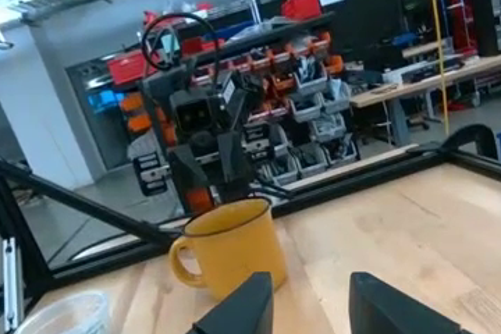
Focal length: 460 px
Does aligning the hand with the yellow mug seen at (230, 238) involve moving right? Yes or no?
No

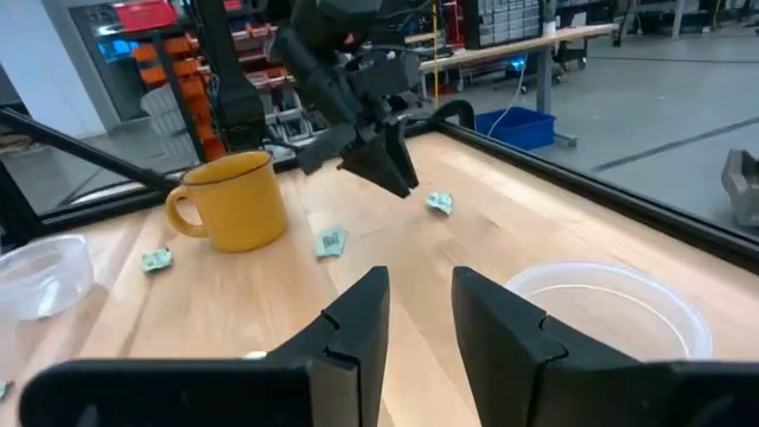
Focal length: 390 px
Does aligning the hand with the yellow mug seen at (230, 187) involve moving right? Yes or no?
No

